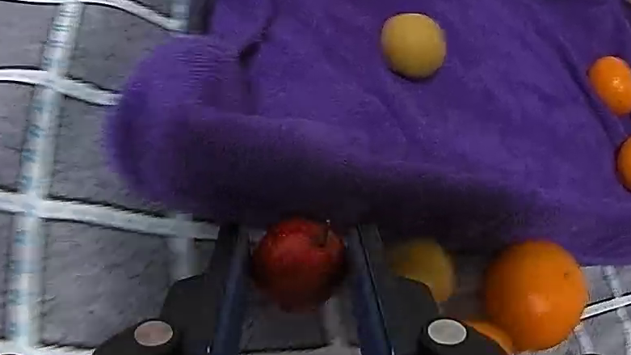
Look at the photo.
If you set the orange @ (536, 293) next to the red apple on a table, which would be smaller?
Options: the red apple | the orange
the red apple
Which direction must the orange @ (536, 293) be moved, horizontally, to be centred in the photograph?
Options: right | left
left
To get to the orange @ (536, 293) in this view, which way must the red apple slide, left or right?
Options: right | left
right
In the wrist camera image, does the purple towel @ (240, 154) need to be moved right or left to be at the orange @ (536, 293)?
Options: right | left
right
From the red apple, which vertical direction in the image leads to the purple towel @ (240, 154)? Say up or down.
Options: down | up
up
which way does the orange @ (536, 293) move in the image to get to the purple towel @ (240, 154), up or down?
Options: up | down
up
